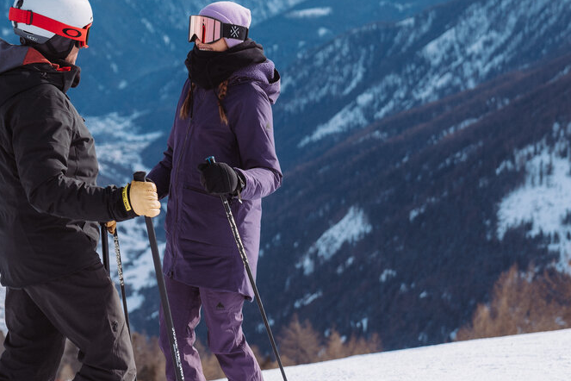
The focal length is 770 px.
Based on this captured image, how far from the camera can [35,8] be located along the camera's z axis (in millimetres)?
3471

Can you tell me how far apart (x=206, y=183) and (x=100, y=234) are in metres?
0.60

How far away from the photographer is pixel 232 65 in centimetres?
413

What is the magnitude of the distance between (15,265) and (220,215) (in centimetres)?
116

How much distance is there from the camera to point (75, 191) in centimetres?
317

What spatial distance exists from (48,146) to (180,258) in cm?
120

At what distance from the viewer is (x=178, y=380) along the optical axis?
372cm

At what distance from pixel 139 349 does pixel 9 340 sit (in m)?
34.8

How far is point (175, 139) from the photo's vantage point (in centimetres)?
443

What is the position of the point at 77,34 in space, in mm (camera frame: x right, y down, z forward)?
(-964, -719, 3552)

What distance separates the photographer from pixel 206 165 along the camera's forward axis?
12.1ft

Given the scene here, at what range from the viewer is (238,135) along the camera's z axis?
162 inches

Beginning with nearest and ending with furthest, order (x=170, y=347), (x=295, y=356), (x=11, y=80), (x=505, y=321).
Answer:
(x=11, y=80) < (x=170, y=347) < (x=505, y=321) < (x=295, y=356)

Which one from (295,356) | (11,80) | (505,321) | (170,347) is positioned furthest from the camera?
(295,356)

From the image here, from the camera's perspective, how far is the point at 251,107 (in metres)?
4.11

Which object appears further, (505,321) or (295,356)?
(295,356)

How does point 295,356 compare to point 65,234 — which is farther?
point 295,356

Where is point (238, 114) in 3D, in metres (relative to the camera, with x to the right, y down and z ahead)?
(-0.26, -0.41, 4.13)

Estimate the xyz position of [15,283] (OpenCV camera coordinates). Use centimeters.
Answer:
(-122, 42, 346)

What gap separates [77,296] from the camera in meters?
3.46

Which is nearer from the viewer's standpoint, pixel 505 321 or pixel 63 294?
pixel 63 294

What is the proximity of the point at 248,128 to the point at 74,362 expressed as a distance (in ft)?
129

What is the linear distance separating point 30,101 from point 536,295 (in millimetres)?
63411
